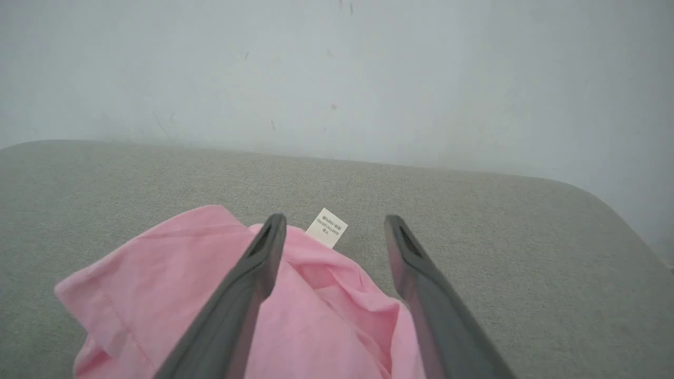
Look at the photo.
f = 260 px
<question>Between the surface at (475, 141) and the surface at (98, 169), what's the distance, in cm? Return JSON.</question>
<answer>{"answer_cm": 63}</answer>
<question>So how far away from us is the surface at (623, 208) in this picture, in cm? Return JSON.</question>
<answer>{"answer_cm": 53}</answer>
<question>Tell me the distance between the surface at (240, 41) and the surface at (325, 335). I need it in cm. Return JSON.</question>
<answer>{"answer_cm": 47}</answer>
<question>Distance of the surface at (487, 74) relative to the surface at (623, 208), in cm? Return JSON.</question>
<answer>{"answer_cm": 45}</answer>
<question>distance camera the surface at (98, 169)
I need it in cm. Return JSON.</question>
<answer>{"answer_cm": 37}</answer>
<question>I'd like the distance from the camera to the surface at (264, 88). I need it in cm. Return JSON.</question>
<answer>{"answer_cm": 49}</answer>
